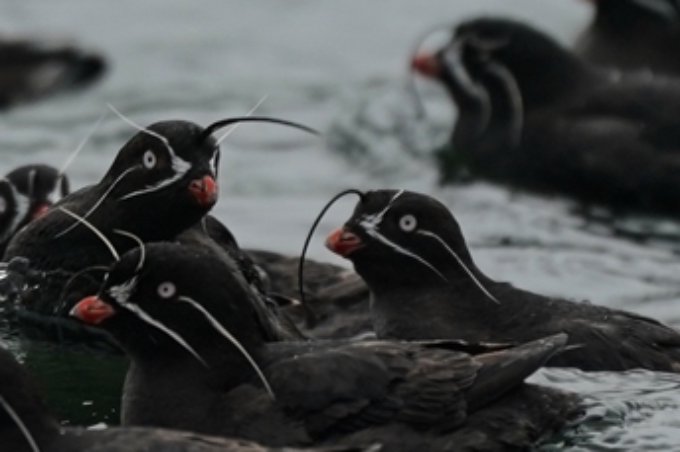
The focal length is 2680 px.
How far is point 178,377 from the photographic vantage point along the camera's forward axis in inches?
382

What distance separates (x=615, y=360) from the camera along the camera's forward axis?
1071 centimetres

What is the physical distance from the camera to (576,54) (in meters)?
16.3

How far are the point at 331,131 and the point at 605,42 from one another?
1.89 meters

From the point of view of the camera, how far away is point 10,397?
907cm

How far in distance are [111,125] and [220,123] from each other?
729 centimetres

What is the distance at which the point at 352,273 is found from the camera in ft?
40.4

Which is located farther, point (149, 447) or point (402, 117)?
point (402, 117)

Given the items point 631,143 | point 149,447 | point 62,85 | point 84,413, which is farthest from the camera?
point 62,85

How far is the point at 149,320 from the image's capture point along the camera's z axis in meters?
9.66

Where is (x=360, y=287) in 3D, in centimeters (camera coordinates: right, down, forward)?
(9, 27, 1201)

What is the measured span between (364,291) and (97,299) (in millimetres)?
2475

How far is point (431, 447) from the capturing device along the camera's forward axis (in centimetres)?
943

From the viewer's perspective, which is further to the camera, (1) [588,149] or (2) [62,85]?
(2) [62,85]

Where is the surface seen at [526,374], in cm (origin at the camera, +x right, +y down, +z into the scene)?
(68, 54, 970)

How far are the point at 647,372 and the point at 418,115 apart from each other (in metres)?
6.93

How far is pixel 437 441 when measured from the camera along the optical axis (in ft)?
31.0

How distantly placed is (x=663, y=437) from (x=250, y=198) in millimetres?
6090

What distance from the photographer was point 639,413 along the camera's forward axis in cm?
1012

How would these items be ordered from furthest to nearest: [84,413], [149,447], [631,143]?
[631,143]
[84,413]
[149,447]

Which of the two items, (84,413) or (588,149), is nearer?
(84,413)

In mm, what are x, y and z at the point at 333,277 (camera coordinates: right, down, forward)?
(-32, 236, 12326)

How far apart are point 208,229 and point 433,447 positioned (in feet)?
8.23
